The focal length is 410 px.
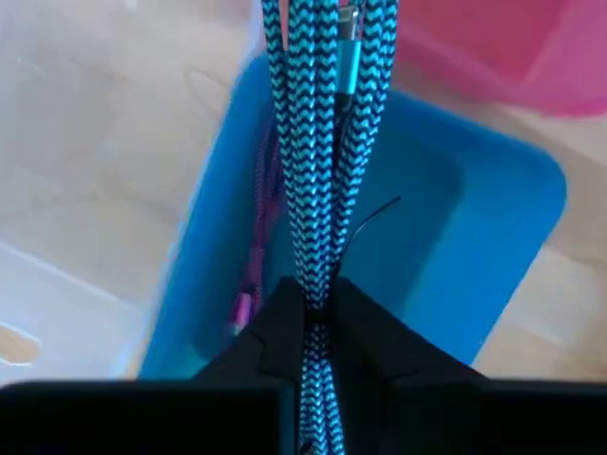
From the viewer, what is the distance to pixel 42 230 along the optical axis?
23.4 centimetres

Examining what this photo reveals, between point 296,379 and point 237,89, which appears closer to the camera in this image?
point 296,379

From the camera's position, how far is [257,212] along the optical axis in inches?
8.87

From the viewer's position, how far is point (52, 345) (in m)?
0.25

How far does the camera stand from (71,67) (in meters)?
0.21

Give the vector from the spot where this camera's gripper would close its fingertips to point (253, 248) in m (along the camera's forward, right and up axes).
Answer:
(0.121, -0.032, 0.007)

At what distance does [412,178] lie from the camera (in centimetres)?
22.0

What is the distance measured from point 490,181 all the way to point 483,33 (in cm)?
7.2

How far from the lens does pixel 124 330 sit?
247mm

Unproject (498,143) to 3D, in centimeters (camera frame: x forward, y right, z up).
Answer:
(21.5, 9.9, 4.3)

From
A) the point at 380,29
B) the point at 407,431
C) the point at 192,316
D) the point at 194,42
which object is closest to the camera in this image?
the point at 407,431

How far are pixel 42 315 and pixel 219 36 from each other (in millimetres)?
200

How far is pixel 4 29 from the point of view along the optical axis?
210mm

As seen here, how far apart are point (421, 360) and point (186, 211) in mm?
184

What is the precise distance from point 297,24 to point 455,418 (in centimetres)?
6.7

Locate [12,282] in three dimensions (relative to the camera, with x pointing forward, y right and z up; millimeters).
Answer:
(243, -182, -34)

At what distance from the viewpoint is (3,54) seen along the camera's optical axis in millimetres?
212

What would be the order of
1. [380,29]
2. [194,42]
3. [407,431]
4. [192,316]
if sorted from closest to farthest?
[407,431], [380,29], [194,42], [192,316]

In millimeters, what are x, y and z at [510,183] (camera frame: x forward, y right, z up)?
(219, 106, 23)

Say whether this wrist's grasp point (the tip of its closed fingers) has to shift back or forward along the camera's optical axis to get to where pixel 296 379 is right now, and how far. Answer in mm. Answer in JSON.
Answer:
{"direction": "back", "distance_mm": 49}

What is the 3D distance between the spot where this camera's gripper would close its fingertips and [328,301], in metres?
0.01

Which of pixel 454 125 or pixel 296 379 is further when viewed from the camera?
pixel 454 125

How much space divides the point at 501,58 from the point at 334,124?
0.17 m

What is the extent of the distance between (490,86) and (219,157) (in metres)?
0.14

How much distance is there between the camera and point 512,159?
21.7 centimetres

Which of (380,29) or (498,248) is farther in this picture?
(498,248)

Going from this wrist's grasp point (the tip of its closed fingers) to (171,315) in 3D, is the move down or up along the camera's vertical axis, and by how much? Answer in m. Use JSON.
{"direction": "down", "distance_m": 0.035}
